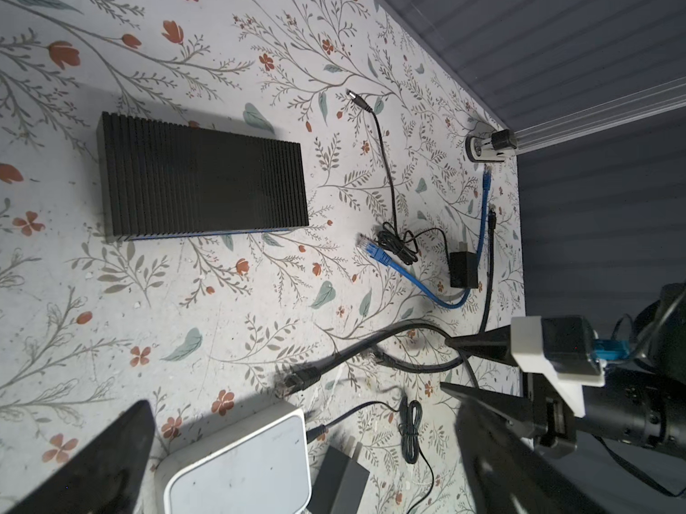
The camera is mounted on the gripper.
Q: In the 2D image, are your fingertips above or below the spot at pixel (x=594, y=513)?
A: Above
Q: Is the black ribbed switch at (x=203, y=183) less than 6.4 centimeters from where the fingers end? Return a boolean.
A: False
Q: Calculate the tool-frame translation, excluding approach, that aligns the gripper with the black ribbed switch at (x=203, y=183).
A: Left by 6.3 centimeters and up by 3.1 centimeters
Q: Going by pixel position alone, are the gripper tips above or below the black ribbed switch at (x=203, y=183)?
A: Below
